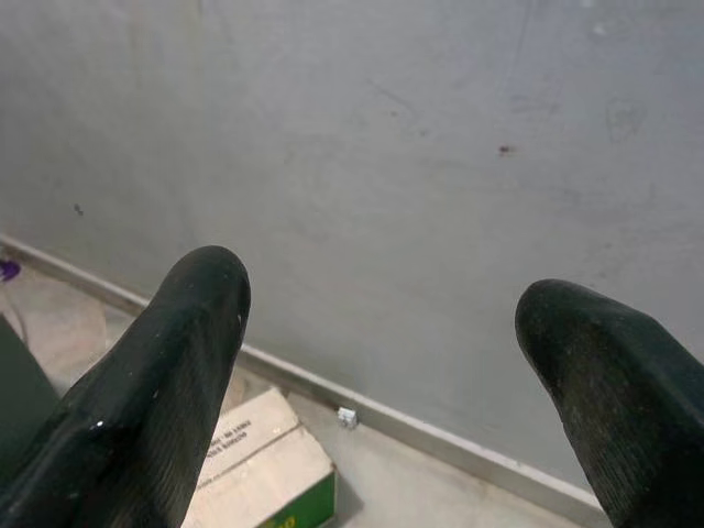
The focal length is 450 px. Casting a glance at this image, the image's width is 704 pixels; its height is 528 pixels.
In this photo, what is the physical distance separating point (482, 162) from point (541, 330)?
1.352 ft

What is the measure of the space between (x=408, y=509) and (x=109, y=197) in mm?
818

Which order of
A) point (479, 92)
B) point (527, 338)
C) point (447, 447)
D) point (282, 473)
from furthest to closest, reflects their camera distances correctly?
point (447, 447), point (282, 473), point (479, 92), point (527, 338)

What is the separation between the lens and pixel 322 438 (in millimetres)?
893

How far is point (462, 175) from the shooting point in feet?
1.62

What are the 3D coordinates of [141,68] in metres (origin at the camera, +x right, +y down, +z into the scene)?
(-0.305, -0.276, 0.625)

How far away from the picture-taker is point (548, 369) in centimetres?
9.2

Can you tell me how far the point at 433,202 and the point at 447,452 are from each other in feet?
1.74

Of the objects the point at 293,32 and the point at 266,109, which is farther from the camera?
the point at 266,109

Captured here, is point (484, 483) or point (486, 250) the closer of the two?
point (486, 250)

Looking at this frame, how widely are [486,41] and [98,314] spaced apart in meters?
1.09

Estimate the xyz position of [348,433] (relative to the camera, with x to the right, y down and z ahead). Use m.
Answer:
(-0.018, 0.345, 0.899)

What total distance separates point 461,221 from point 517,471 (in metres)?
0.51

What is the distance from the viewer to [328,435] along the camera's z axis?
89.8 centimetres

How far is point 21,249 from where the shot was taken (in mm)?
1166

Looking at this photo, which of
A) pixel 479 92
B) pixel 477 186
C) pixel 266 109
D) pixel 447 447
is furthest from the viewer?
pixel 447 447

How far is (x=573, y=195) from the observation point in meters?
0.45

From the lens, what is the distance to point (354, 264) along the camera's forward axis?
2.163ft

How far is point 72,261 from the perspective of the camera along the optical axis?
1.10 meters

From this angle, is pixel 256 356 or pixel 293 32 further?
pixel 256 356

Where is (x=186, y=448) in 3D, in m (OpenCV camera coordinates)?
(-0.027, 0.029, 0.069)

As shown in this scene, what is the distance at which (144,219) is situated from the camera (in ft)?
2.80
